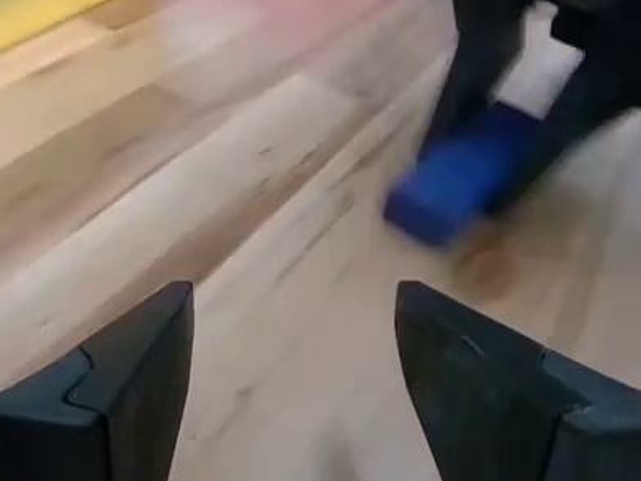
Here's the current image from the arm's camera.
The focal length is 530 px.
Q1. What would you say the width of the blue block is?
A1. Somewhere near 1.0 in.

